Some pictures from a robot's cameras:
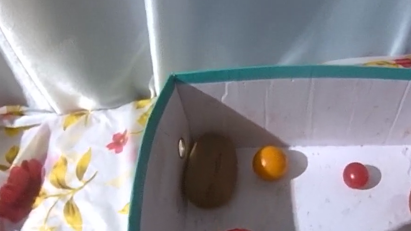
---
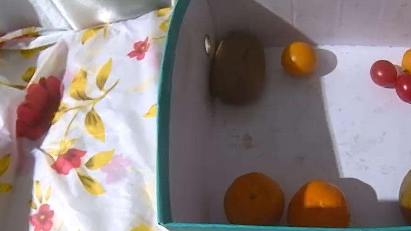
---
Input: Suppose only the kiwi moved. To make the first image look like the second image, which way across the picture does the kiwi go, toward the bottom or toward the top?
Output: Toward the top
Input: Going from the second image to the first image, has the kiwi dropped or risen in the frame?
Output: Dropped
